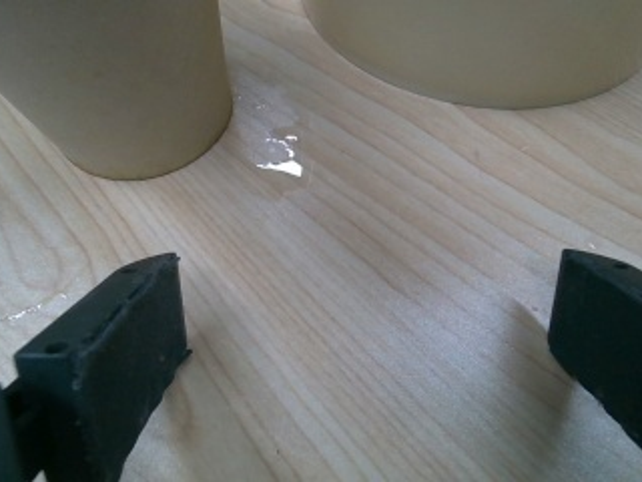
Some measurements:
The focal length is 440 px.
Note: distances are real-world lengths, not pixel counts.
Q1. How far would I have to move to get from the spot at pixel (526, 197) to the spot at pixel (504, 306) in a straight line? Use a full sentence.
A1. Going straight from the spot at pixel (526, 197) to the spot at pixel (504, 306) covers 3.4 centimeters.

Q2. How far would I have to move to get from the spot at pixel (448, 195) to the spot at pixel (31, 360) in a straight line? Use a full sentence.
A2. Going straight from the spot at pixel (448, 195) to the spot at pixel (31, 360) covers 10.0 centimeters.

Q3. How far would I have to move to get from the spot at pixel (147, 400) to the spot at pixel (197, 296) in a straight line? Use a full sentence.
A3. Going straight from the spot at pixel (147, 400) to the spot at pixel (197, 296) covers 3.7 centimeters.

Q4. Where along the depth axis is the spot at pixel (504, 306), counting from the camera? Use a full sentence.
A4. The spot at pixel (504, 306) appears at a camera distance of 10.4 centimeters.

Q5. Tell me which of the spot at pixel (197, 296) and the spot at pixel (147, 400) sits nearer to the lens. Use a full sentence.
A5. In this photo, of the spot at pixel (197, 296) and the spot at pixel (147, 400), the one closer to the camera is the spot at pixel (147, 400).

